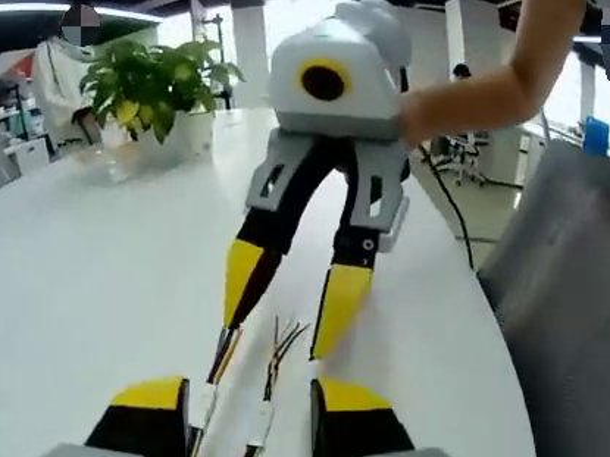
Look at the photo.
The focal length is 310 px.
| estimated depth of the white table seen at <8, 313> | 20.5 centimetres. |
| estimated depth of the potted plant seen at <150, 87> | 53.3 centimetres. |
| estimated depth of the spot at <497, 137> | 288.9 centimetres. |
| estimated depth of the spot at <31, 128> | 259.3 centimetres. |
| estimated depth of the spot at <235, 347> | 21.7 centimetres. |
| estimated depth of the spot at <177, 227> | 39.4 centimetres. |
